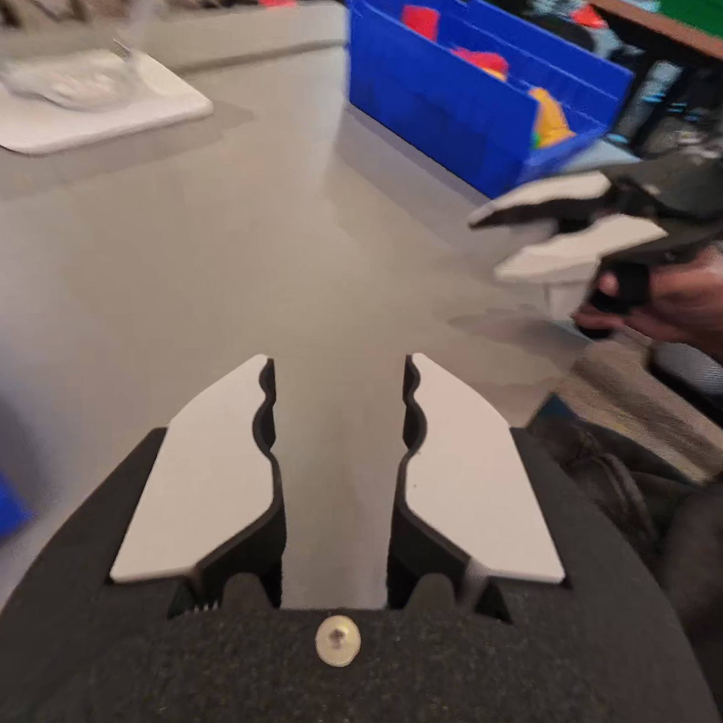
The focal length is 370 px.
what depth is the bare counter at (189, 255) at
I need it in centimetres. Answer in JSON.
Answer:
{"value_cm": 31}
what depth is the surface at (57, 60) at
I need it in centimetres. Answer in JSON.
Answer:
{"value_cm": 44}
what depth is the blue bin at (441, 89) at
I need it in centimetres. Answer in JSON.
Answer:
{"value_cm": 43}
